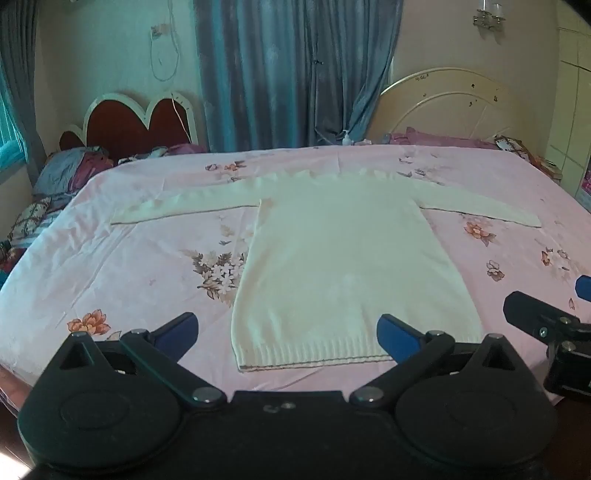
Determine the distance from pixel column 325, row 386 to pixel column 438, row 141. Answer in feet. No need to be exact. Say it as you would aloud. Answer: seven feet
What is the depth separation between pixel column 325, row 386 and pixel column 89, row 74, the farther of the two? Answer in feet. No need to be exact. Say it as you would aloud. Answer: four feet
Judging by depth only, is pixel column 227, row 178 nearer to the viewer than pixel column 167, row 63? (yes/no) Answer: yes
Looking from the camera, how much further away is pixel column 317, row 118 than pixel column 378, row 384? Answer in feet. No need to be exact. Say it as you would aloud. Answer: six feet
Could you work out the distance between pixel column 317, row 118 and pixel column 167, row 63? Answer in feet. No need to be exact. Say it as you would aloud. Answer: four feet
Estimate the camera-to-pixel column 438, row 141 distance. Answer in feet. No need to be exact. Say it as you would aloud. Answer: six feet
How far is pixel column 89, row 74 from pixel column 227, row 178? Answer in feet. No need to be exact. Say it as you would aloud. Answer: seven feet
